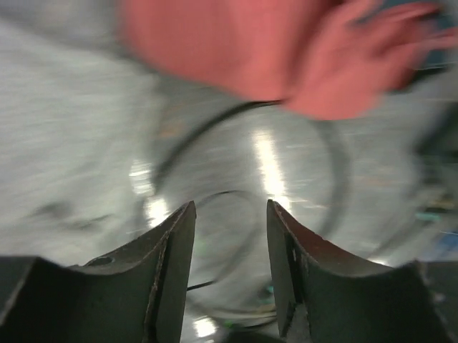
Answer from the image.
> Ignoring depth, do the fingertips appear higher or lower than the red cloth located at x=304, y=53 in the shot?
lower
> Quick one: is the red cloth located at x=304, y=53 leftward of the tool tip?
no
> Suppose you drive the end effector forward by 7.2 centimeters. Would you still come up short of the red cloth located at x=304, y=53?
yes
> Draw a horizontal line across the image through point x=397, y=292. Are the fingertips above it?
yes
